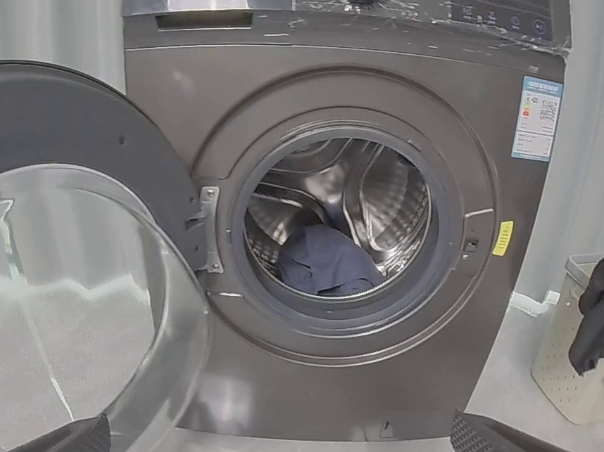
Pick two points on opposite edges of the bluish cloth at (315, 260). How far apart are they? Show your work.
Actual span ≈ 20.0 cm
Edges: (278, 260), (372, 260)
Apparent span = 372 - 278 = 94 px
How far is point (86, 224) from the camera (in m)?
0.319
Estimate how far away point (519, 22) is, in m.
0.362
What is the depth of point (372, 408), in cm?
63.4
